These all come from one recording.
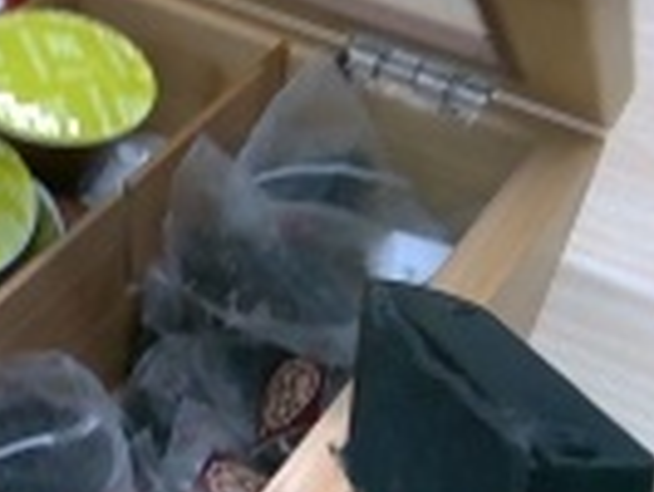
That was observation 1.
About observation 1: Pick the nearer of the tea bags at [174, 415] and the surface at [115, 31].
The tea bags at [174, 415]
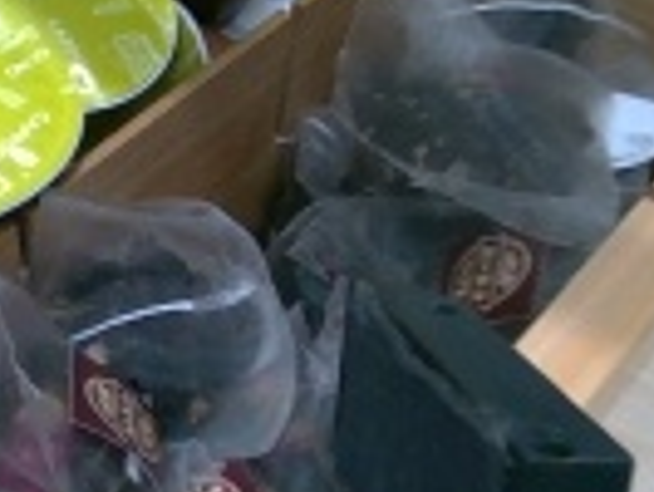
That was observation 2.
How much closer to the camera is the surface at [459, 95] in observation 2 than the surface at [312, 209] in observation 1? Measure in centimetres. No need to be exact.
5 centimetres
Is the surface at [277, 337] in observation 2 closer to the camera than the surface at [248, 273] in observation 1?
Yes
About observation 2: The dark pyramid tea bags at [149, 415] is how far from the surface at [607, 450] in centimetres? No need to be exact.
9 centimetres
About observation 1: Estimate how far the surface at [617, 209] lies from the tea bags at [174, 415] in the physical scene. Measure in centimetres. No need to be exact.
18 centimetres
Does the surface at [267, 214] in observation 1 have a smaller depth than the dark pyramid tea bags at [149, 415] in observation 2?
No
